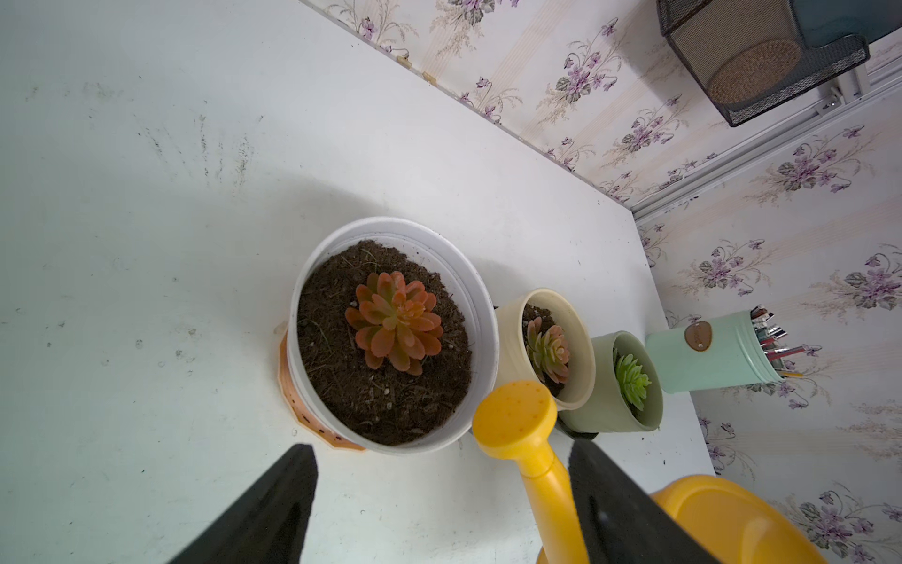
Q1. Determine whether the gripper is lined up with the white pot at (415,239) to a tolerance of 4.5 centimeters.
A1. yes

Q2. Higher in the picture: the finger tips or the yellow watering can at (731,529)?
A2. the finger tips

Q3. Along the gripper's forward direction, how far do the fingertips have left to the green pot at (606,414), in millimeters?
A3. about 176 millimeters

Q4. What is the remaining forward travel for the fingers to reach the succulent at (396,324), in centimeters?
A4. about 9.2 centimeters

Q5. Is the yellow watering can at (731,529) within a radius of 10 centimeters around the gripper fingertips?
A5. no

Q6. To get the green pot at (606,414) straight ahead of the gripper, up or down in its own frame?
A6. down

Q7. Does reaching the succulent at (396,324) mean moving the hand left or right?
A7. left

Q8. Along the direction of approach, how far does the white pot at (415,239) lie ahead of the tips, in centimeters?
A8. about 15.0 centimeters

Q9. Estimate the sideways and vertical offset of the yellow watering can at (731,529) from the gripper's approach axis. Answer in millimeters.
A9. 125 millimeters right, 67 millimeters down

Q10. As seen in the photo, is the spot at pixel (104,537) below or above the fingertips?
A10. below

